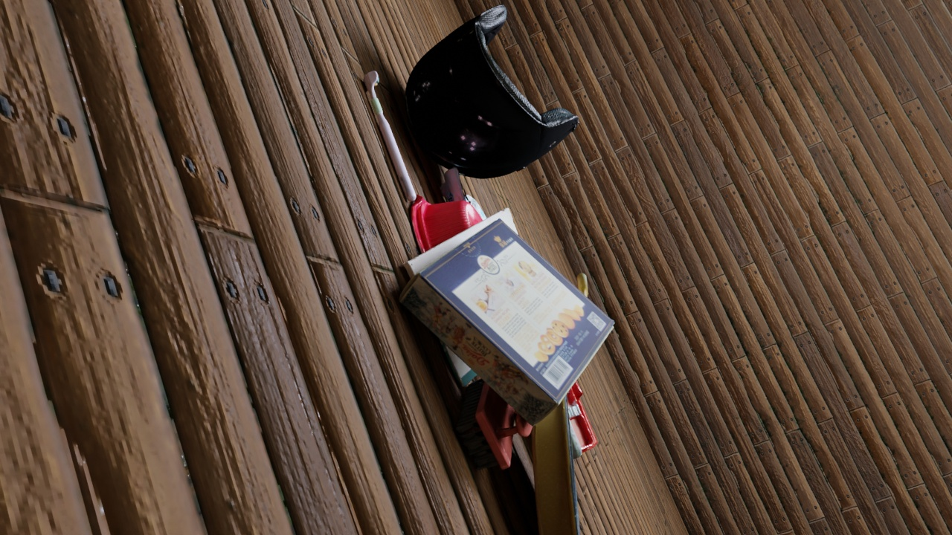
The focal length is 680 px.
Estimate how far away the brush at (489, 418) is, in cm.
71.5
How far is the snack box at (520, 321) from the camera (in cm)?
71.5
